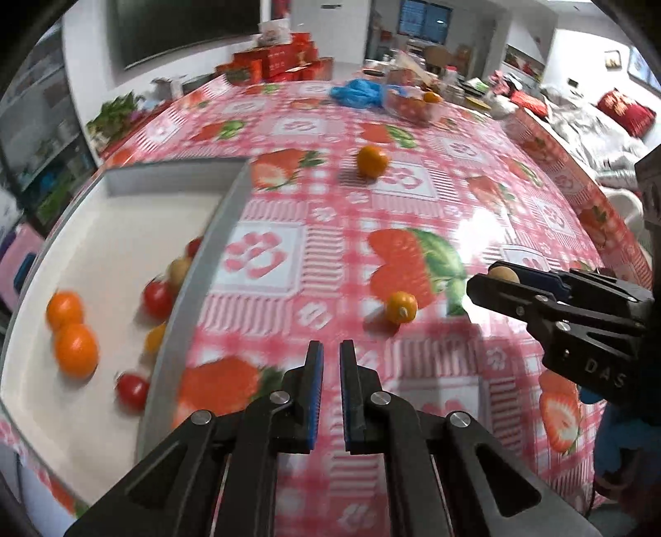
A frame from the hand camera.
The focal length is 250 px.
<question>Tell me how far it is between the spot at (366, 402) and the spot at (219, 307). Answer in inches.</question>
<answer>4.8</answer>
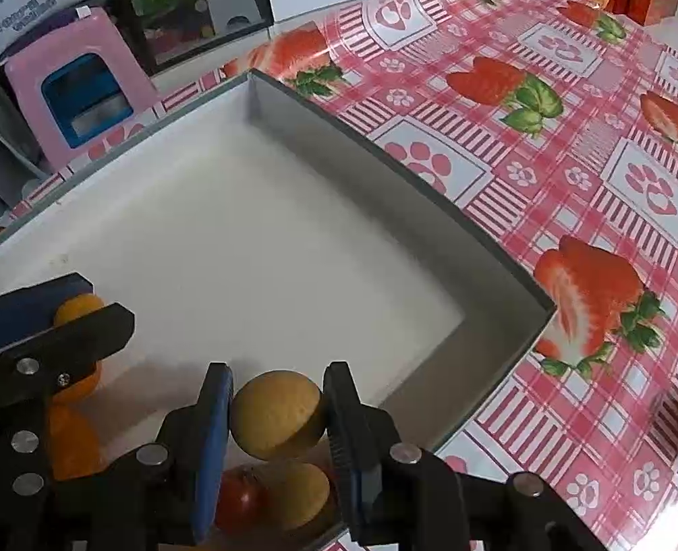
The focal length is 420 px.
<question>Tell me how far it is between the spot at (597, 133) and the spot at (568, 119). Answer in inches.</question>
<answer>1.0</answer>
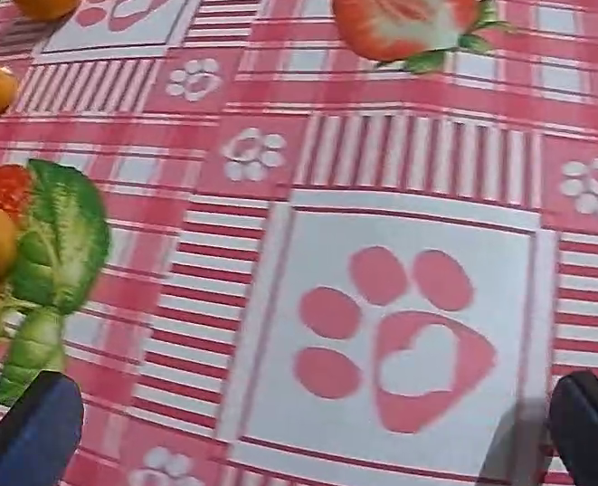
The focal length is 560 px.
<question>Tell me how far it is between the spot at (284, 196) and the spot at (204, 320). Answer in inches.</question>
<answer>1.6</answer>
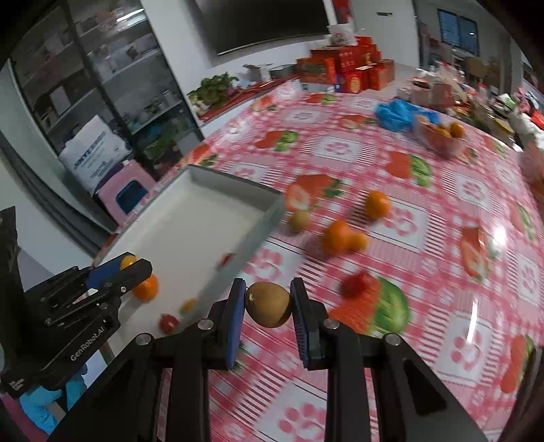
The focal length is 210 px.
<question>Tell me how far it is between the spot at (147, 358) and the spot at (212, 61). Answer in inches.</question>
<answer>79.6</answer>
